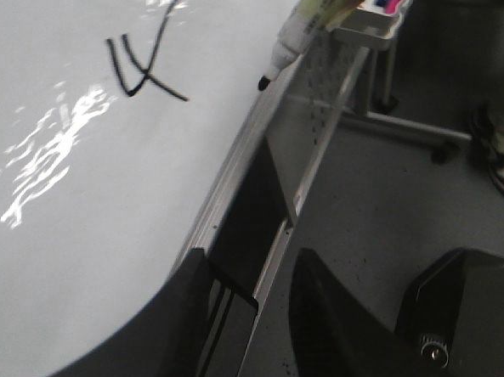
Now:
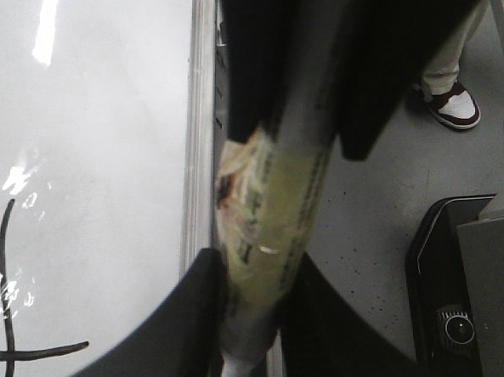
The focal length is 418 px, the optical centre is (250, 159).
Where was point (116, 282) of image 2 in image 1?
[219, 77]
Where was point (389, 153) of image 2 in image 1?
[433, 191]
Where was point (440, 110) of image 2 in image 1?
[499, 172]
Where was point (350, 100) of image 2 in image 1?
moved
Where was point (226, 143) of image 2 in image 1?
moved
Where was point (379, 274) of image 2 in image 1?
[377, 290]
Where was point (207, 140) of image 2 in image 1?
hidden
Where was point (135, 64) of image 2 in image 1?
out of view
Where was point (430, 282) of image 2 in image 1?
[422, 310]
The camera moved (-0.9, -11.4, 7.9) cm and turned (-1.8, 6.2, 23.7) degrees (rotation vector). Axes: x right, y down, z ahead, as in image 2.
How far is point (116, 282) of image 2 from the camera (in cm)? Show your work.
In image 1: (219, 77)
Lens distortion: small
With the camera's turn undone = (219, 77) rotated by (1.8, -6.2, -23.7) degrees = (140, 91)
Disparity in y = 91 − 282 = -191 px
Pixels from centre = 91 − 159 = -68 px
Depth = (focal length × move down − pixels from centre × move ahead) / disparity = (418 × (-11.4) − (-68) × 7.9) / (-191) = (-4765.2 − (-537.2)) / (-191) = -4228 / (-191) = 22.1 cm
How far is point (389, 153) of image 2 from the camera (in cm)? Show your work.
In image 1: (433, 191)
Lens distortion: small
With the camera's turn undone = (433, 191) rotated by (1.8, -6.2, -23.7) degrees = (378, 113)
Disparity in y = 113 − 153 = -40 px
Pixels from centre = 113 − 159 = -46 px
Depth = (focal length × move down − pixels from centre × move ahead) / disparity = (418 × (-11.4) − (-46) × 7.9) / (-40) = (-4765.2 − (-363.4)) / (-40) = -4401.8 / (-40) = 110.0 cm
